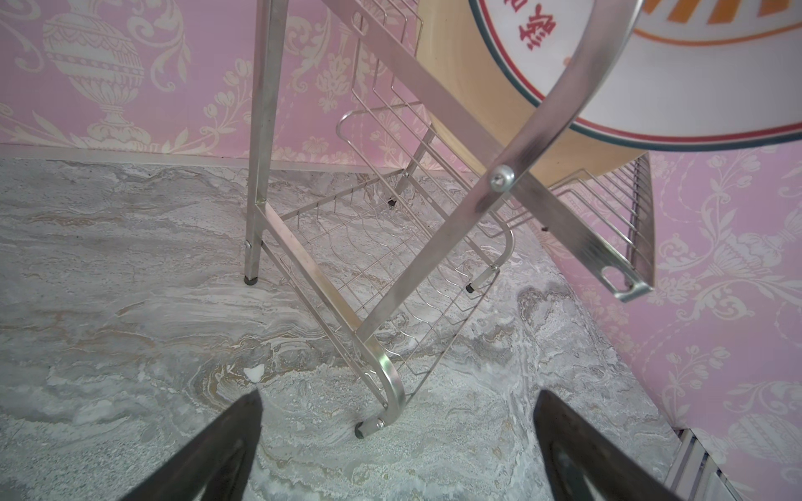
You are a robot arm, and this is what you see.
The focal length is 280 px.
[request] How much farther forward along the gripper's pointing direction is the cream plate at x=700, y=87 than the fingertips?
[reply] 3.0 inches.
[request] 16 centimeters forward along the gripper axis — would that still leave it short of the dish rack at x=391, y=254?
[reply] Yep.
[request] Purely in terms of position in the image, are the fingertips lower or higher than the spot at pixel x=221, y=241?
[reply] Lower.
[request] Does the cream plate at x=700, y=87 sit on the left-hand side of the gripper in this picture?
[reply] Nope.
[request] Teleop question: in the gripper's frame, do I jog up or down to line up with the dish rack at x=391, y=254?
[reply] Down.
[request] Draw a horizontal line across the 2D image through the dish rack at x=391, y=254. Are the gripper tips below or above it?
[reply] Below.
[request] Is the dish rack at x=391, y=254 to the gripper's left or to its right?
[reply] Left.
